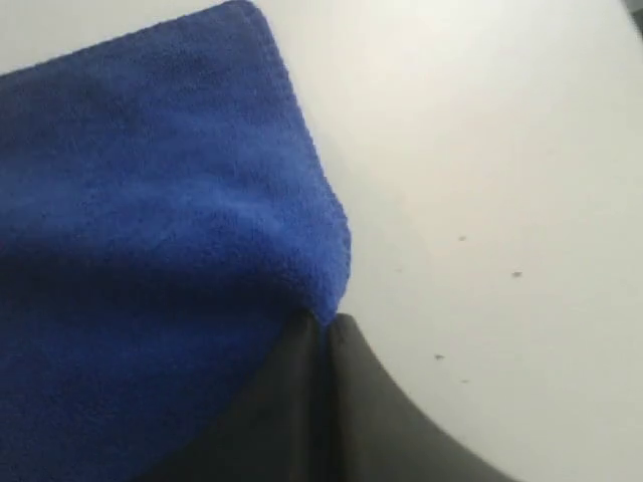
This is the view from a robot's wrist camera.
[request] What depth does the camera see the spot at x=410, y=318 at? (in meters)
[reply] 0.157 meters.
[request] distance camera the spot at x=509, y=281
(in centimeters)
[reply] The spot at x=509, y=281 sits about 15.9 centimeters away.
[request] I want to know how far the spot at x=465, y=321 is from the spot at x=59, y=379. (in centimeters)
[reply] ~12.0 centimeters
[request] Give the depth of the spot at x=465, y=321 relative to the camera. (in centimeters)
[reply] About 15.6 centimeters from the camera.
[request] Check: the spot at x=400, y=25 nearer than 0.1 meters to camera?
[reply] no
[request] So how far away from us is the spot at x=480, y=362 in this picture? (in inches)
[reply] Around 6.0 inches.
